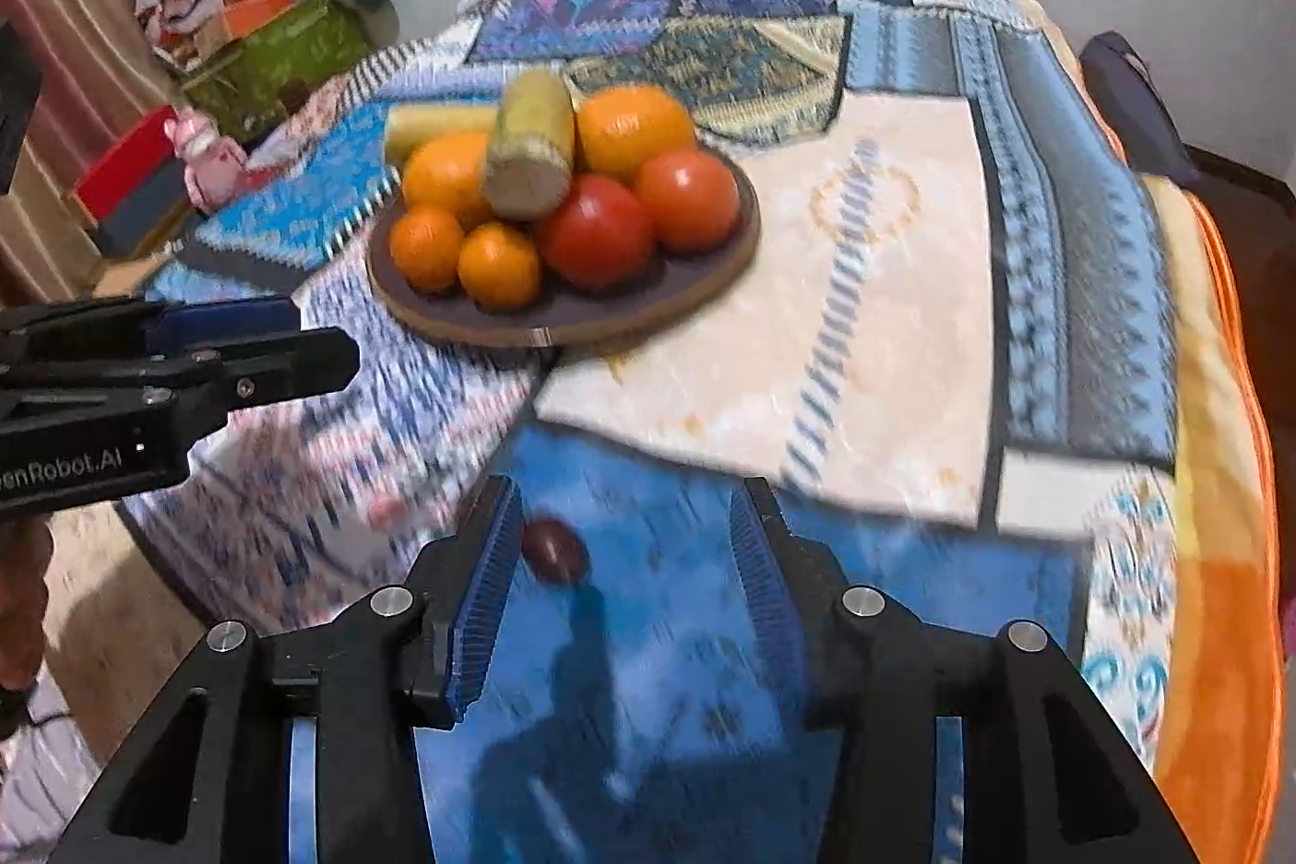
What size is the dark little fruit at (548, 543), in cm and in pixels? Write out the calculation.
True span ≈ 2.4 cm
Opposite edges: (532, 518), (576, 584)
Span in the image = √((576 − 532)² + (584 − 518)²) = 79 px
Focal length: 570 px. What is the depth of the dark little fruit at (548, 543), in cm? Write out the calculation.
Distance = focal length × true span / span in the image = 570 × 2.4 / 79 = 17.3 cm
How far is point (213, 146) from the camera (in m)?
0.78
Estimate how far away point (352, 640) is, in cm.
6.5
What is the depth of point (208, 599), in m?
0.15
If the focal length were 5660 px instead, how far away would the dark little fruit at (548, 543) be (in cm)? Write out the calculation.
Distance = focal length × true span / span in the image = 5660 × 2.4 / 79 = 171.9 cm
